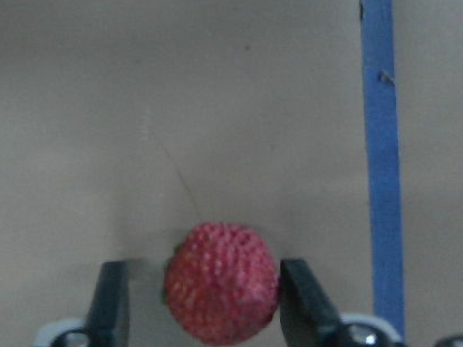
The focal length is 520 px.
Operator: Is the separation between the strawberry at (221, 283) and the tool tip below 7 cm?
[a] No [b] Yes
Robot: [b]
